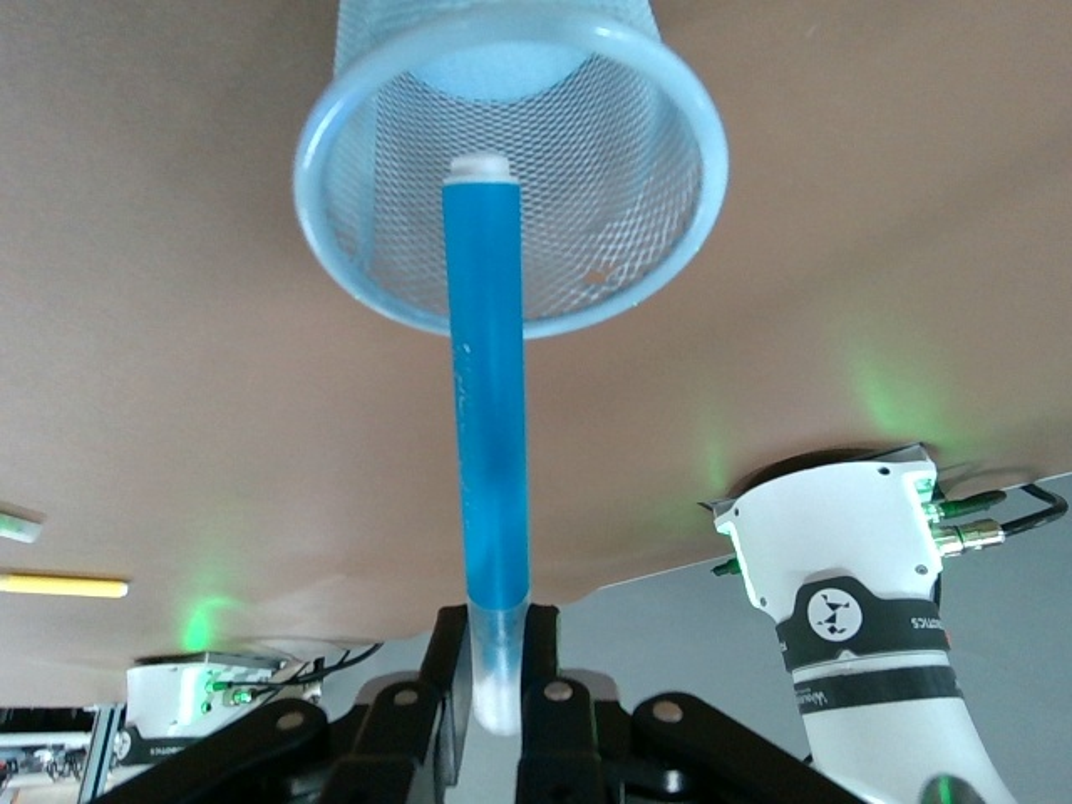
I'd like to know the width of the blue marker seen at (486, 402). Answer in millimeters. 15 millimeters.
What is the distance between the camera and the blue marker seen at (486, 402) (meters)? 0.133 meters.
